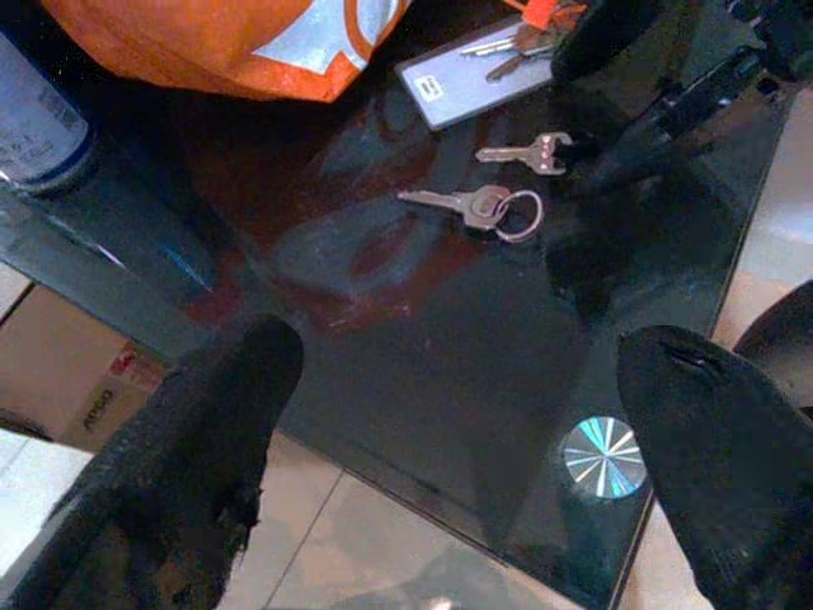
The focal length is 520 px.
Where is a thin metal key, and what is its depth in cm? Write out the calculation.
Pixel: (537, 155)
Opposite edges: (477, 153), (554, 153)
Apparent size = 554 - 477 = 77 px
True size: about 3.7 cm
Depth = focal length * true size / apparent size = 520 * 3.7 / 77 = 25.0 cm
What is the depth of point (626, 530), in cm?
17.9
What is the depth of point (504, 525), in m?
0.18
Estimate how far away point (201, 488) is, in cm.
6.5
